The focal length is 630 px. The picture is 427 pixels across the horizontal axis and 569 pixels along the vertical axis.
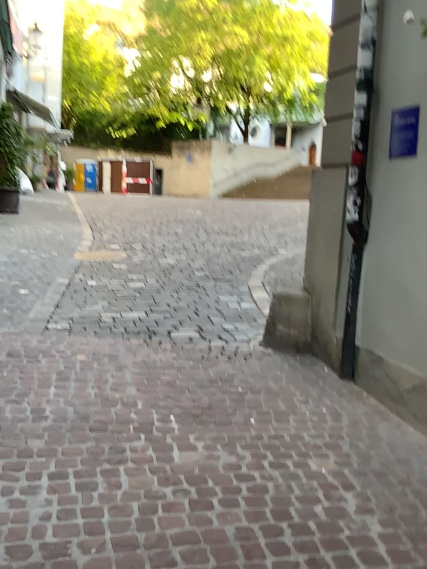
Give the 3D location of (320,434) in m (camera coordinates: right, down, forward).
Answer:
(0.56, 0.78, 3.31)

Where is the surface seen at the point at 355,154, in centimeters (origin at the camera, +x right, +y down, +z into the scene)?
(93, -85, 408)

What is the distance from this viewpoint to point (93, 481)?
106 inches

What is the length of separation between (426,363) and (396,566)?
4.43ft

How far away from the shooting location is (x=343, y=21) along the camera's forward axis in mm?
4255

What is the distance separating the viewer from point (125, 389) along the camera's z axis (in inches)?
148

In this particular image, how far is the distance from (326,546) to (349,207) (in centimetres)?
232

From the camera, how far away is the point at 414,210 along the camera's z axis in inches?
137

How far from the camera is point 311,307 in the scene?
458 centimetres

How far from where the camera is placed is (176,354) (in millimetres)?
4475

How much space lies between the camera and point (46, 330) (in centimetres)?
479

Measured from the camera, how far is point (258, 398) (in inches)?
147

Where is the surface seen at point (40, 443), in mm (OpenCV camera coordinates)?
(-833, 763, 3010)

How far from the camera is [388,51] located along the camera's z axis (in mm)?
3758

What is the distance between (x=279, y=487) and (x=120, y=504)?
0.70m

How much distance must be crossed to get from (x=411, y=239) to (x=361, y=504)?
1526 millimetres
